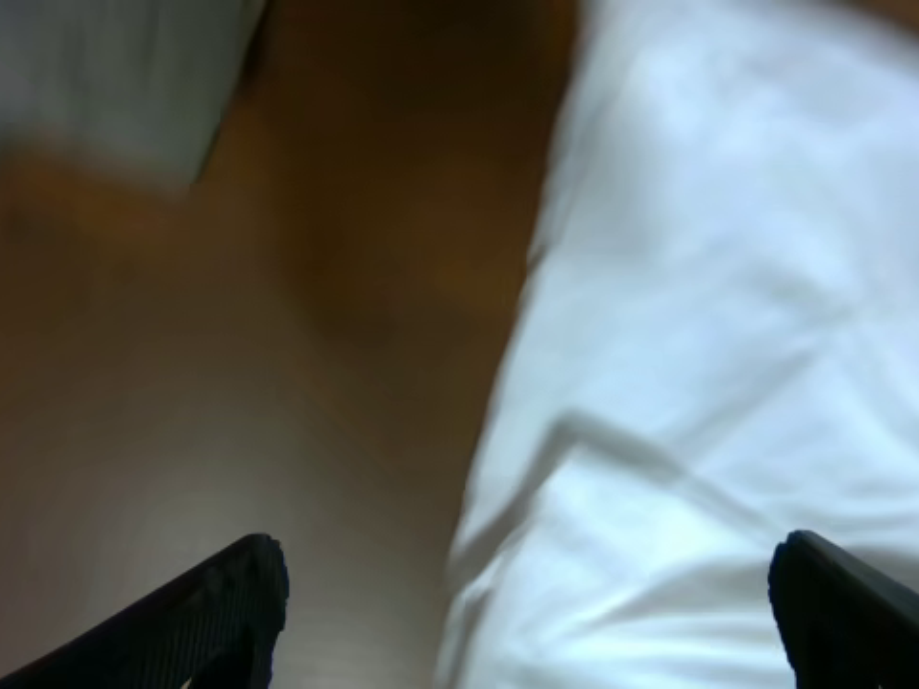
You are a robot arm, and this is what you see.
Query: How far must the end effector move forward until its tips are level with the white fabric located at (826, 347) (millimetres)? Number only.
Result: 192
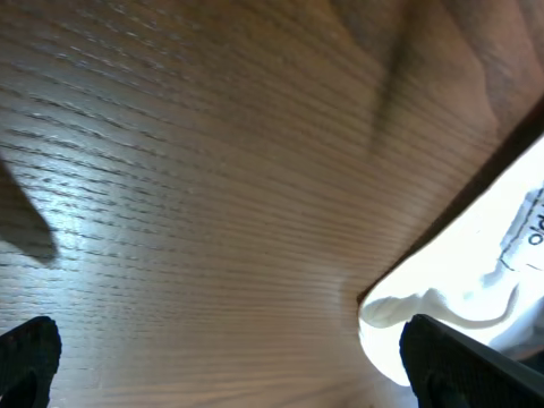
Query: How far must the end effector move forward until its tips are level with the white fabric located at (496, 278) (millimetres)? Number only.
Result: 71
